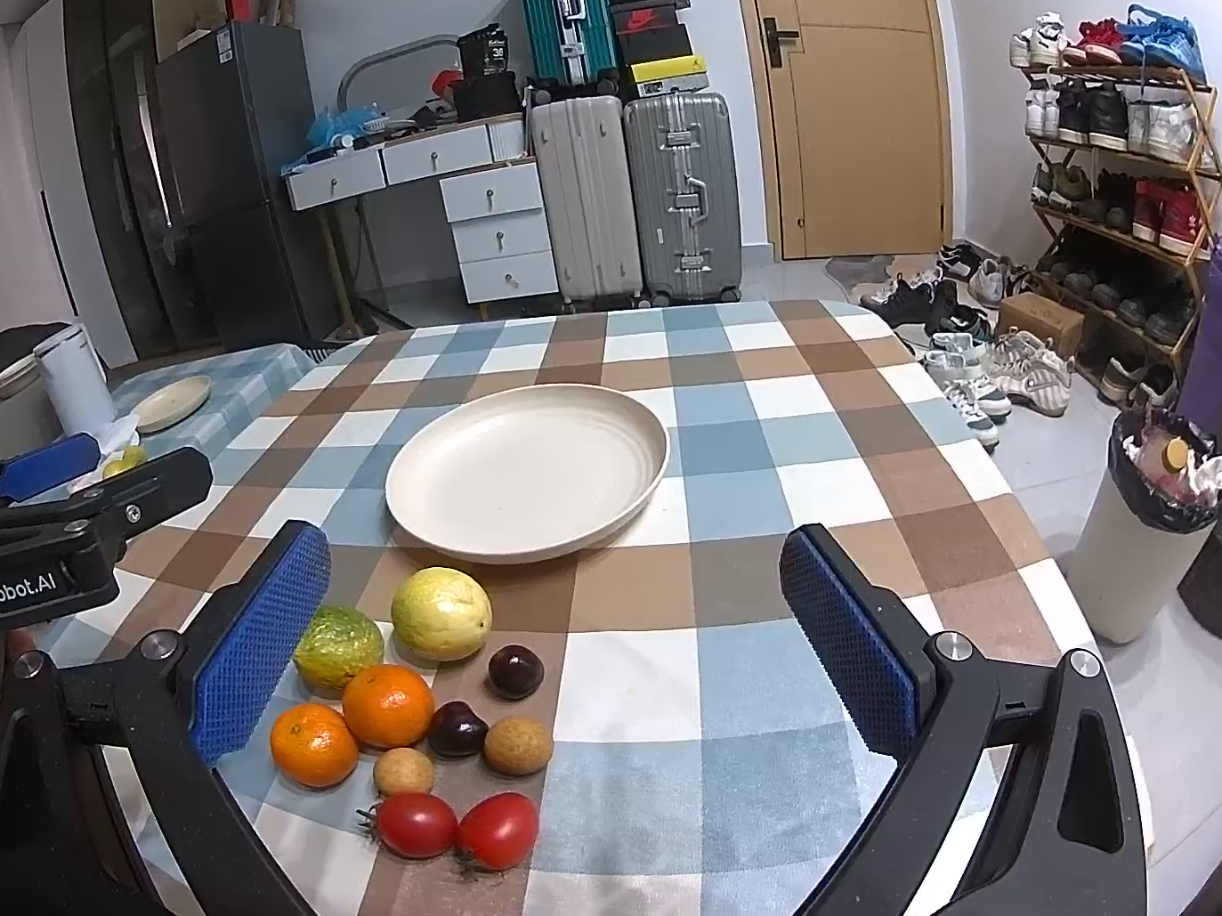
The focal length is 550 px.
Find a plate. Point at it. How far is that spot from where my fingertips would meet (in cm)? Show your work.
Where the fingertips would meet: at (559, 529), depth ≈ 12.9 cm
Plate: at (537, 471), depth ≈ 39.0 cm
Ahead = object depth − fingertip depth = 39.0 − 12.9 = 26.1 cm
Right of the fingertips ≈ -1.4 cm
Down from the fingertips ≈ 3.0 cm
Distance = √(ahead² + right² + down²) = √(26.1² + (-1.4)² + 3.0²) = 26.3 cm
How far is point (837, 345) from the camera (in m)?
0.492
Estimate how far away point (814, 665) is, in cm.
21.1
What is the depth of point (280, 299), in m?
2.050
